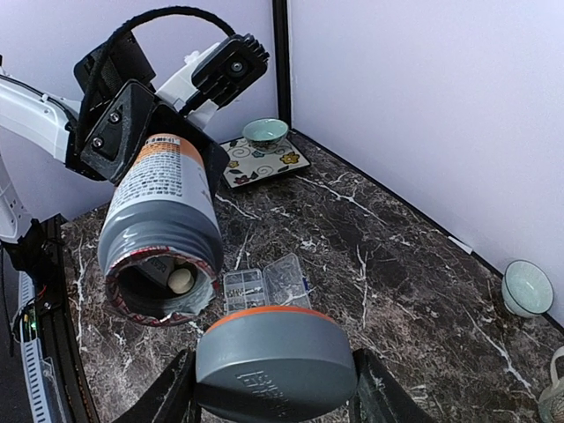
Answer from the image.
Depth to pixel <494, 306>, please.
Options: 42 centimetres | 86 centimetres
42 centimetres

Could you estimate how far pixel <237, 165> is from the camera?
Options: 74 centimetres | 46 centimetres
74 centimetres

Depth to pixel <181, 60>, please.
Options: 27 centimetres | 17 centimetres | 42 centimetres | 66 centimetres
66 centimetres

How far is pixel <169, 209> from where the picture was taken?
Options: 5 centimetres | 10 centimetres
10 centimetres

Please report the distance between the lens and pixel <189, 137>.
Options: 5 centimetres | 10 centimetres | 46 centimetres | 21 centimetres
21 centimetres

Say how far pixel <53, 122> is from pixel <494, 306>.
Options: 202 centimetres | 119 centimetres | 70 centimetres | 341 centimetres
70 centimetres

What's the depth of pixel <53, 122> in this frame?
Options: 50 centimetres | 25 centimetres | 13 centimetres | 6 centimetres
25 centimetres

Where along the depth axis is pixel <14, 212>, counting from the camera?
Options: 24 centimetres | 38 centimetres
38 centimetres

